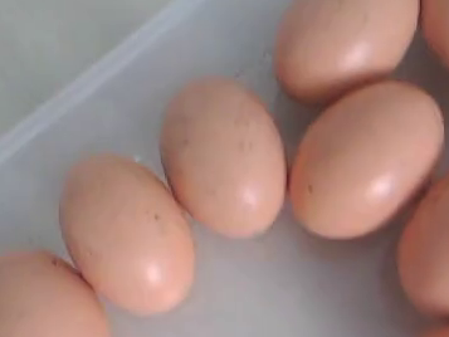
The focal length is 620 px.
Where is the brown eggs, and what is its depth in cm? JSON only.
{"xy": [365, 159], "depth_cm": 19.0}
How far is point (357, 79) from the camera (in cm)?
20.3
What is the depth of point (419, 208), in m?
0.20
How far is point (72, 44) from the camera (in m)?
0.26
